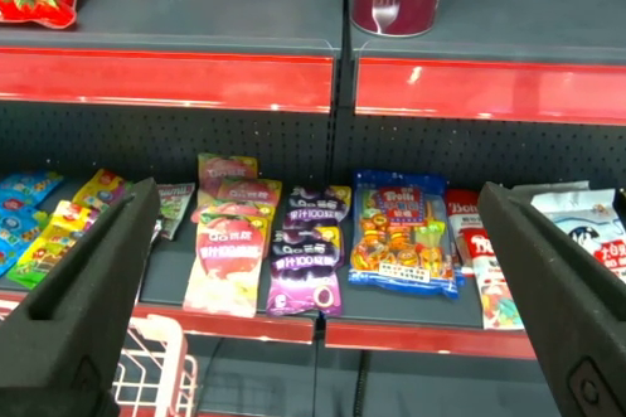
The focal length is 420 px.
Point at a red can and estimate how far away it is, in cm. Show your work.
Position in the image: (396, 3)
Edge pixels: (353, 8), (436, 8)
Size in pixels = 436 - 353 = 83 px
Physical size ≈ 6.7 cm
Distance = focal length × physical size / size in pixels = 420 × 6.7 / 83 = 33.9 cm
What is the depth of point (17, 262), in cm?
71.0
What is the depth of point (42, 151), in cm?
83.2
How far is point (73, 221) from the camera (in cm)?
74.4
